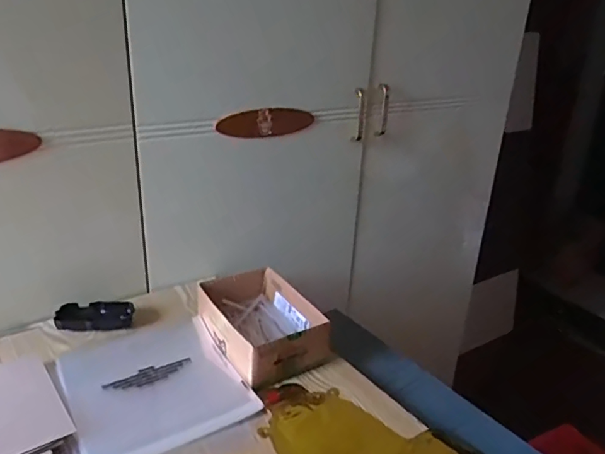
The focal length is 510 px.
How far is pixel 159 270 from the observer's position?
900 mm

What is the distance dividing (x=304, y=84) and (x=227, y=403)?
0.57m

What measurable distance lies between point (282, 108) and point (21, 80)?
0.41 meters

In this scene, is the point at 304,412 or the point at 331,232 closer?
the point at 304,412

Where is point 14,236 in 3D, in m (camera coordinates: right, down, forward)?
(-0.415, 0.013, 0.727)

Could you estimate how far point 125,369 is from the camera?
672 millimetres

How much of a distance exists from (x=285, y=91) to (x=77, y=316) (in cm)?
51.2

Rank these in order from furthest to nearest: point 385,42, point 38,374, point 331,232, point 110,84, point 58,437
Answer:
point 385,42, point 331,232, point 110,84, point 38,374, point 58,437

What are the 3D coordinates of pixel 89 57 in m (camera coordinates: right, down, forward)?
(-0.298, -0.238, 0.707)

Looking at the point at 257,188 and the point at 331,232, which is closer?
the point at 257,188

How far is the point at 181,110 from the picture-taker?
81.7cm

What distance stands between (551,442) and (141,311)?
2.743 ft

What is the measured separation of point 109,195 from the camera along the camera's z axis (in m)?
0.79

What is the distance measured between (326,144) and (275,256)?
0.25 m

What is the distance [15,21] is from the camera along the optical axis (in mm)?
652

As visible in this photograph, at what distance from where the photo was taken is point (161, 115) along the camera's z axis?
0.80 m

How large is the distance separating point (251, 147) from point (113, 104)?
28.1cm

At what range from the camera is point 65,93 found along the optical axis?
2.319 feet

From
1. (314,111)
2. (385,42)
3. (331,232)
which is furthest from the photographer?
(385,42)

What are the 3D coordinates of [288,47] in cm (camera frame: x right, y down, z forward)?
(-2.4, -31.5, 89.2)

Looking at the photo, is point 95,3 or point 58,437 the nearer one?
point 58,437

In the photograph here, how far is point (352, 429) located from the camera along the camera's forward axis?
609mm

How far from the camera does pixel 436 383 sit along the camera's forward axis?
722mm
